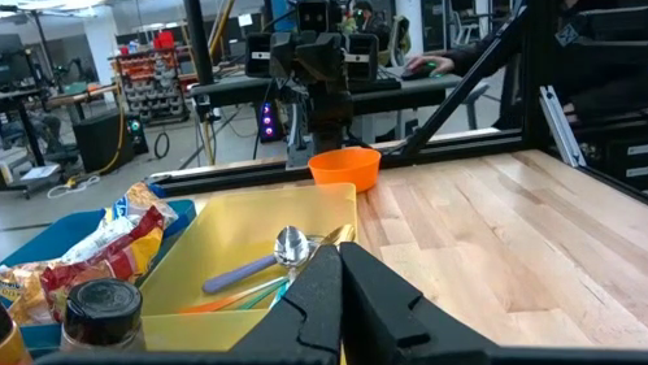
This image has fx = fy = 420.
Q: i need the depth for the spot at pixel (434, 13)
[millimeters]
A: 4254
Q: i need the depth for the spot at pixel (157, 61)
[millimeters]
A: 4589
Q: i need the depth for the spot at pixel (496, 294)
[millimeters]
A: 388
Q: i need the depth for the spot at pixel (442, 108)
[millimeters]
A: 750
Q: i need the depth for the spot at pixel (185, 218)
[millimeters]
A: 446
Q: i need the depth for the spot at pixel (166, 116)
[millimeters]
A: 4819
